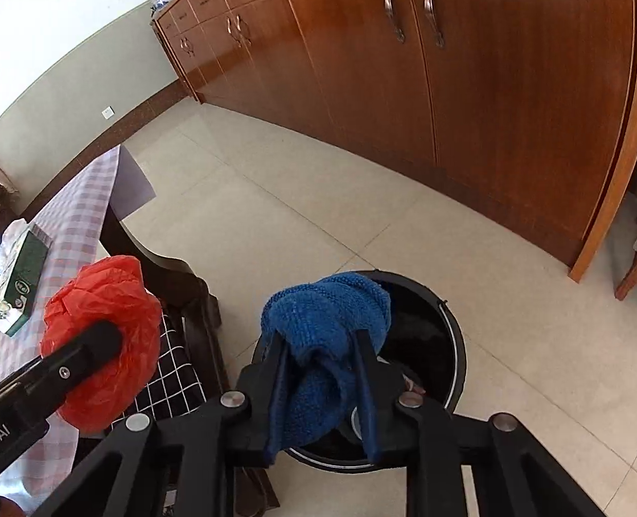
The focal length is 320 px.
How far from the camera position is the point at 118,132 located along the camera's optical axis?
2110mm

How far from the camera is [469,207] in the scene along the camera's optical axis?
2.332 ft

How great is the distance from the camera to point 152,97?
6.991 feet

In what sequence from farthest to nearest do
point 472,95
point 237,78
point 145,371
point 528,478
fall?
point 237,78 > point 472,95 > point 145,371 > point 528,478

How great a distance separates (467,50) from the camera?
403 millimetres

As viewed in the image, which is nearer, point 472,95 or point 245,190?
point 472,95

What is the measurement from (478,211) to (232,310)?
64.4 cm

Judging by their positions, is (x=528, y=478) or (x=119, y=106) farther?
(x=119, y=106)

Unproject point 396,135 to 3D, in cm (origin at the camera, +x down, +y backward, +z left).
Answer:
(-31.0, -73.6, -19.5)

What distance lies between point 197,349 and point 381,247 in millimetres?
464

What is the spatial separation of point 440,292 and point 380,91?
1.555 feet

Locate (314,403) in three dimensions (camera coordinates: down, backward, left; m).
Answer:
(0.048, -0.096, 0.001)

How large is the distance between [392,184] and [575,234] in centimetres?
50.8

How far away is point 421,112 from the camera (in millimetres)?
606

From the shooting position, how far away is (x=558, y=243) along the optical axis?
52.0 cm

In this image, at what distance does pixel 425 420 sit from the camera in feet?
0.227

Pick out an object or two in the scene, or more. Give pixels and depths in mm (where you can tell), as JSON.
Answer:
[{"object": "bunched blue knitted cloth", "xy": [327, 329], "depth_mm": 102}, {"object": "open round black trash bin", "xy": [438, 340]}, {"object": "checked cushion", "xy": [176, 365], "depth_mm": 537}]

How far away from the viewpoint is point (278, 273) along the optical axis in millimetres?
772
